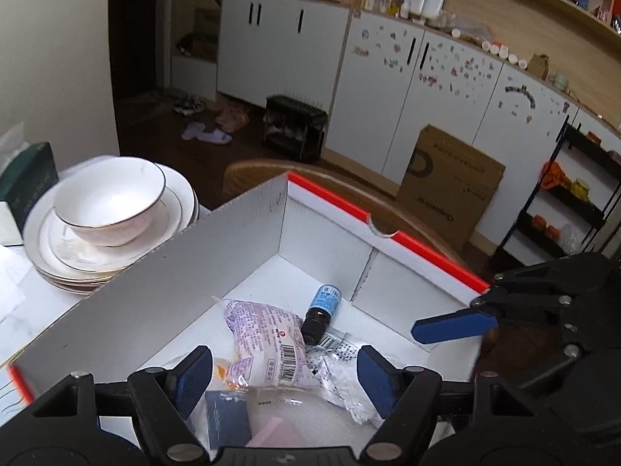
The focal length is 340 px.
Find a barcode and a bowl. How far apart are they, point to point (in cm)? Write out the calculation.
Barcode: pixel (287, 350), depth ≈ 24.5 cm
Bowl: pixel (106, 203), depth ≈ 31.9 cm
Gap across the image ≈ 23.1 cm
Depth gap = 31.9 - 24.5 = 7.4 cm
Total distance = √(gap across the image² + depth gap²) = √(23.1² + 7.4²) = 24.3 cm
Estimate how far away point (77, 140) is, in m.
1.002
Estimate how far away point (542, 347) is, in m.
1.284
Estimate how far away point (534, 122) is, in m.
1.131
